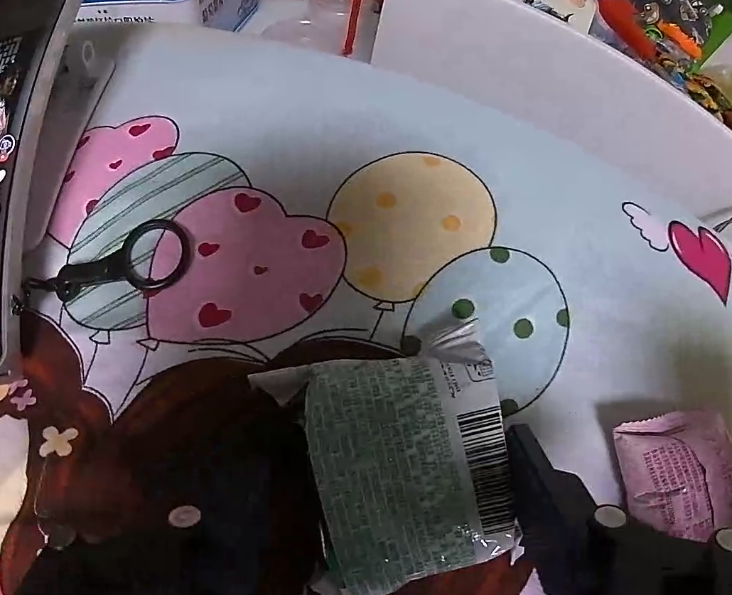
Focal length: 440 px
The estimated depth of the packet seen at (x=409, y=464) from the camera is 9.8 centimeters.
Between the spot at (x=669, y=171) and the spot at (x=493, y=211), the more distant from the lens is the spot at (x=669, y=171).
The depth of the spot at (x=191, y=38) is 17.8 centimeters.
In this image, the depth of the spot at (x=116, y=193) is roughly 14.0 centimeters.
Along the camera's viewing axis, the spot at (x=92, y=45) is 15.3 centimeters out.
